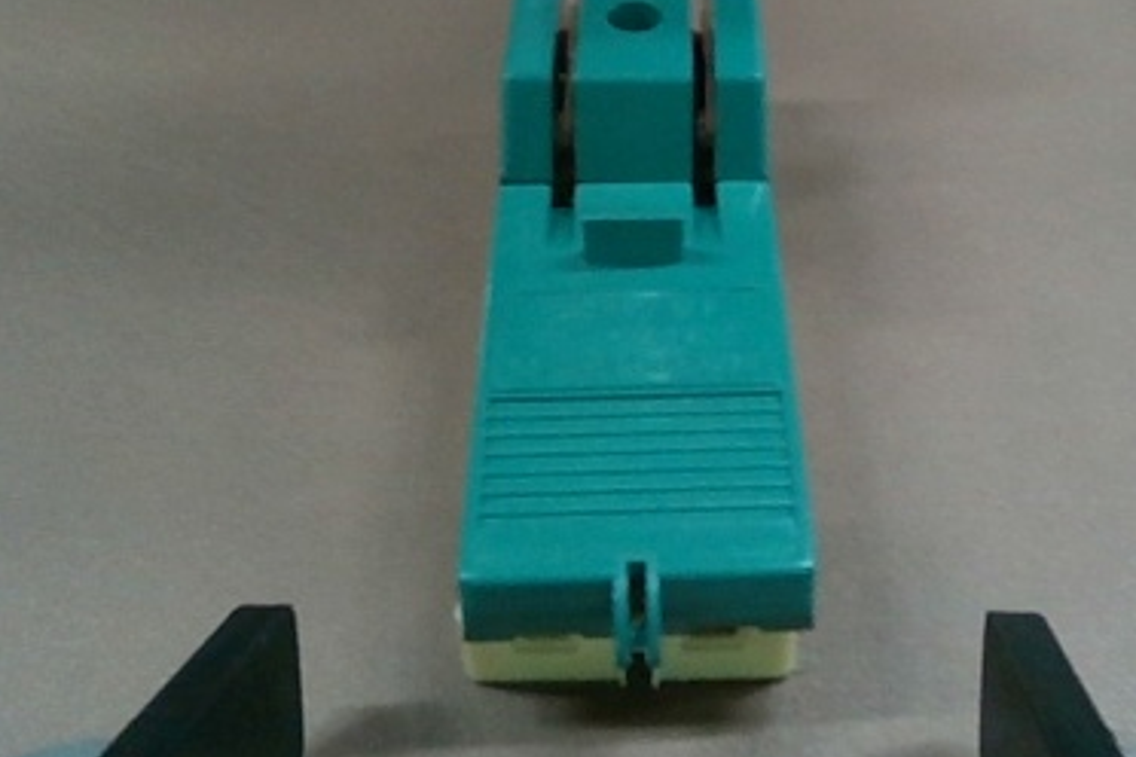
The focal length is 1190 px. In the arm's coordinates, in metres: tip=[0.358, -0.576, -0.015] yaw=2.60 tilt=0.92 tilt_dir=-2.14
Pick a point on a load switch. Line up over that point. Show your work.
Load switch: at (636, 370)
Where the gripper would land: (640, 680)
Error right in the picture ≈ -0.001 m
Error up in the picture ≈ 0.026 m
Picture right, in the arm's axes = (cos(yaw), sin(yaw)) = (cos(2.60), sin(2.60)) = (-0.857, 0.516)
Picture up, in the arm's axes = (-sin(yaw), cos(yaw)) = (-0.516, -0.857)
Move = error right × picture right + error up × picture up = -0.001 × (-0.857, 0.516) + 0.026 × (-0.516, -0.857) = (-0.013, -0.023) m
Target = tip + move = (0.358, -0.576) + (-0.013, -0.023) = (0.345, -0.599) m
Distance to move = √((-0.013)² + (-0.023)²) = 0.026 m
Lined up already (within 0.02 m)? 0.026 ≥ 0.02, so no
